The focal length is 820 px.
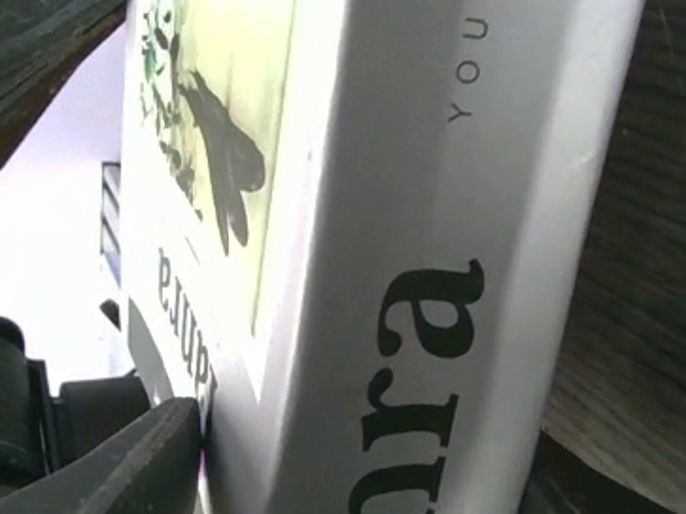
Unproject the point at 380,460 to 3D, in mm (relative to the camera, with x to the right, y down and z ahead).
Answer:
(5, 25, 100)

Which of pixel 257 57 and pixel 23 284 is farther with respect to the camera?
pixel 23 284

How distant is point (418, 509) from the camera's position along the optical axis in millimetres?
103

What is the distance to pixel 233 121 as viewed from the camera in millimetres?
128

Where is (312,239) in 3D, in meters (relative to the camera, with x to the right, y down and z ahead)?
(-0.003, -0.002, 0.092)

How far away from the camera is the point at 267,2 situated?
4.44 inches

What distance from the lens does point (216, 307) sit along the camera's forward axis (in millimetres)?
135

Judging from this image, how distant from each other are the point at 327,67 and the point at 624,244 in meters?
0.08

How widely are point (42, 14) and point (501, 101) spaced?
162mm

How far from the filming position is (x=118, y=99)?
62.7 centimetres

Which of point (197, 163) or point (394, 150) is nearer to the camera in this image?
point (394, 150)

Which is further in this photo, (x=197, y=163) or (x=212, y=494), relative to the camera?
(x=197, y=163)

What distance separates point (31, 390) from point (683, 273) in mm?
308

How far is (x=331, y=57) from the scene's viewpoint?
3.48 inches

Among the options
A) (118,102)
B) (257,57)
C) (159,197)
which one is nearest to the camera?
(257,57)

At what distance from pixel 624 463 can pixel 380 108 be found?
9.4cm

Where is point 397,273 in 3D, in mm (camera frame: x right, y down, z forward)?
(6, 2, 94)

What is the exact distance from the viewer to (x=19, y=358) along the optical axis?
14.50 inches

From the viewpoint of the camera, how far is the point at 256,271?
0.11 metres

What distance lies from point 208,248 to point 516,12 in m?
0.07

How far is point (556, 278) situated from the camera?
97mm

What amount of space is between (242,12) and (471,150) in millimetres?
52

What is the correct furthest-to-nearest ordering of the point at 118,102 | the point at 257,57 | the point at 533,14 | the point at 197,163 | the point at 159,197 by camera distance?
the point at 118,102
the point at 159,197
the point at 197,163
the point at 257,57
the point at 533,14
